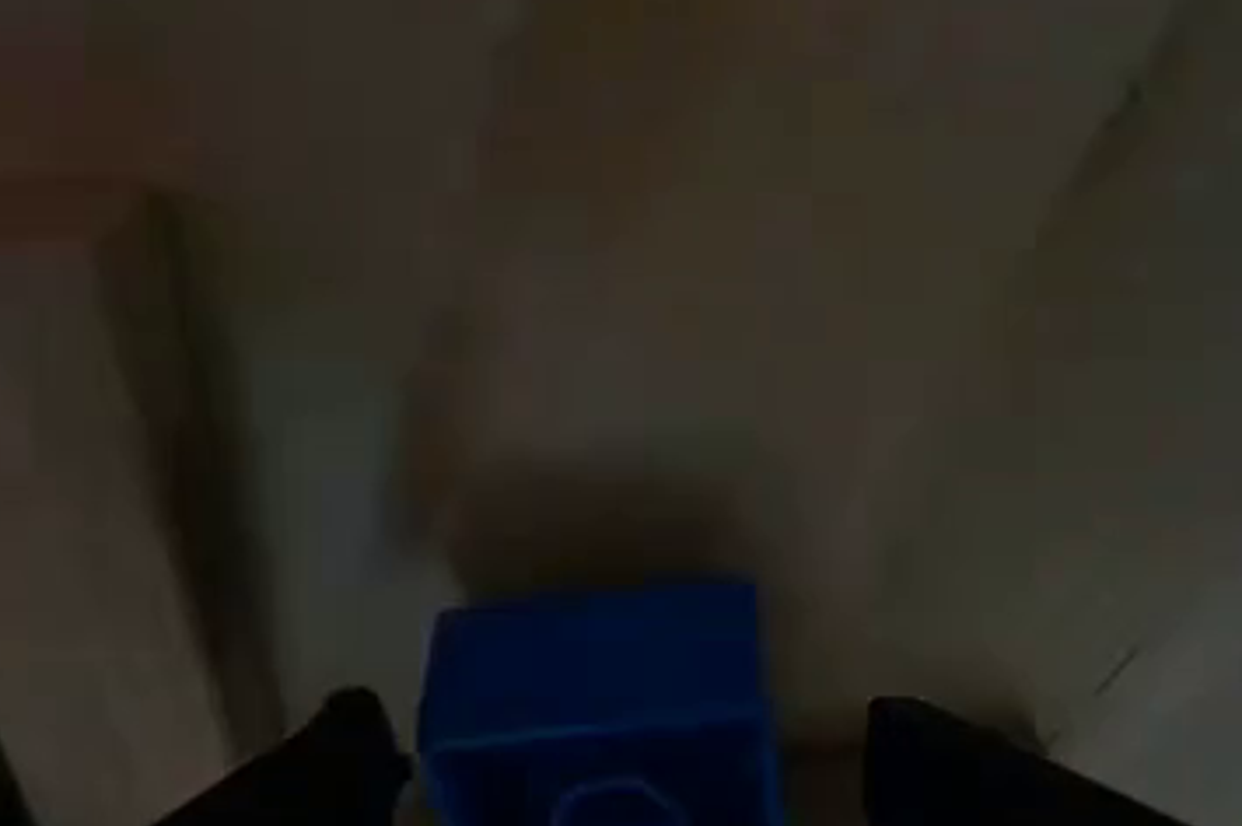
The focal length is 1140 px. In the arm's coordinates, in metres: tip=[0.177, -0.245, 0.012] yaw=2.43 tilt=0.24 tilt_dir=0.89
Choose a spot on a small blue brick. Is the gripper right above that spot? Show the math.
Small blue brick: at (596, 785)
Spot straight below the gripper: (644, 749)
Error right in the picture ≈ -0.004 m
Error up in the picture ≈ -0.003 m
Picture right, in the arm's axes = (cos(yaw), sin(yaw)) = (cos(2.43), sin(2.43)) = (-0.757, 0.653)
Picture up, in the arm's axes = (-sin(yaw), cos(yaw)) = (-0.653, -0.757)
Move = error right · picture right + error up · picture up = -0.004 · (-0.757, 0.653) + (-0.003) · (-0.653, -0.757) = (0.005, 0.000) m
Target = tip + move = (0.177, -0.245) + (0.005, 0.000) = (0.182, -0.245) m
Distance to move = √(0.005² + 0.000²) = 0.005 m
Lined up (within 0.02 m)? 0.005 < 0.02, so yes
